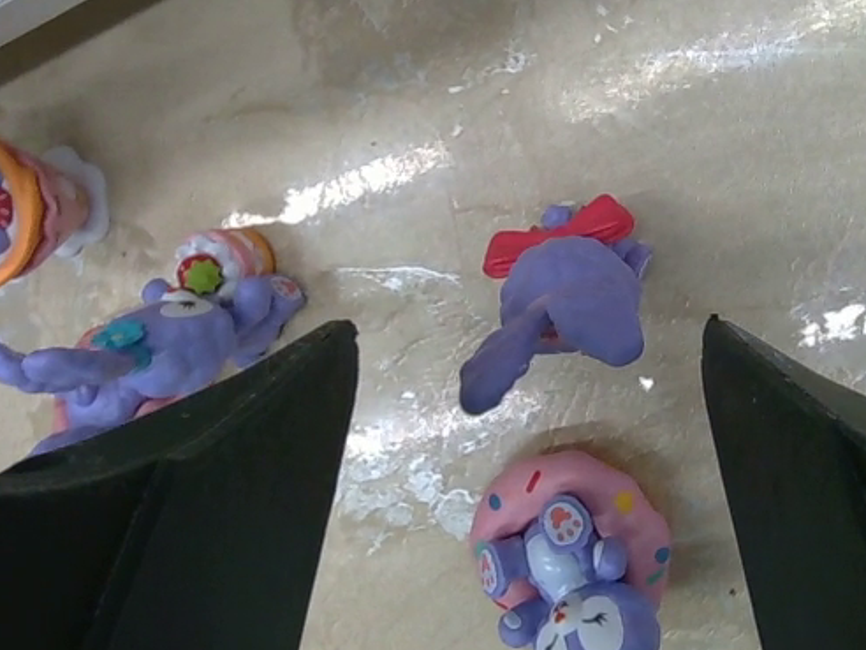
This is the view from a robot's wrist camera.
Input: To head to the purple-blue bunny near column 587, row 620, should the pink donut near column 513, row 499 move down or up in the image?
Output: down
Input: Relative to the purple-blue bunny, is the gripper on the right or the left in this photo?
Output: left
